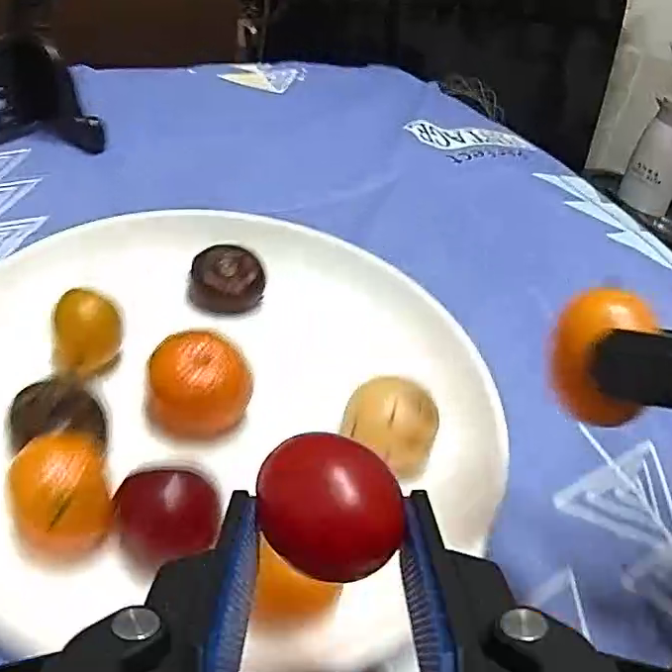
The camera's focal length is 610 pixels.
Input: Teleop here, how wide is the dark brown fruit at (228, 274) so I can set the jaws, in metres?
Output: 0.038
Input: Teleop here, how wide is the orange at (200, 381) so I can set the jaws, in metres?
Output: 0.042
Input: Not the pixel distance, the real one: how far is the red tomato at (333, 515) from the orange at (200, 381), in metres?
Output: 0.140
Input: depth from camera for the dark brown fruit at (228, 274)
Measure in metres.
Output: 0.308
